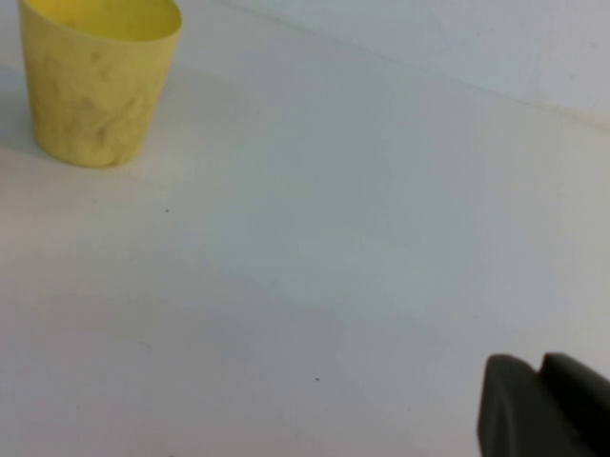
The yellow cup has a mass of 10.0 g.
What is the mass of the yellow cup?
10.0 g
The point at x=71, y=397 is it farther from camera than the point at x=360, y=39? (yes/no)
No.
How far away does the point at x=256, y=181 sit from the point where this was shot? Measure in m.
0.359 metres.
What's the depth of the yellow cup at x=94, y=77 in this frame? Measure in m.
0.269 metres.
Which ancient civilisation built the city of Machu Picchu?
The Inca civilisation built Machu Picchu.
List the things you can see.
Yellow cup, pale surface, dark gripper fingers
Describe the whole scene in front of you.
A yellow cup-like container stands near the upper left of a pale, mostly bare surface with a few small dark specks. Dark gripper fingers show at the lower right corner. The rest of the surface is empty.
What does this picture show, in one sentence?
It shows a yellow cup-shaped container on a plain, light-coloured surface, with part of a dark gripper at the edge of the view.
